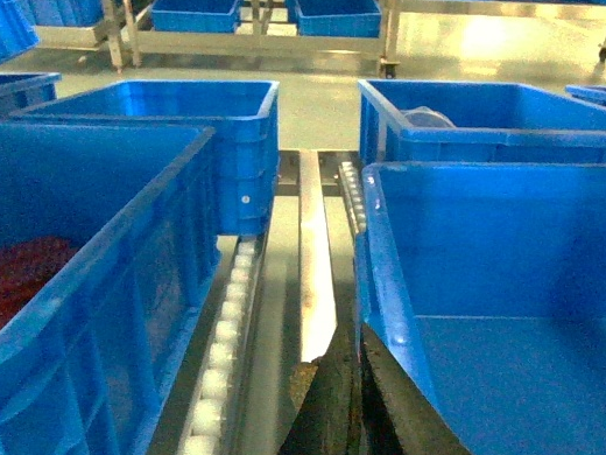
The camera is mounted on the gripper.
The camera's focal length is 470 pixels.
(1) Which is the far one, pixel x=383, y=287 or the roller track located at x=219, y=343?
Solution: roller track located at x=219, y=343
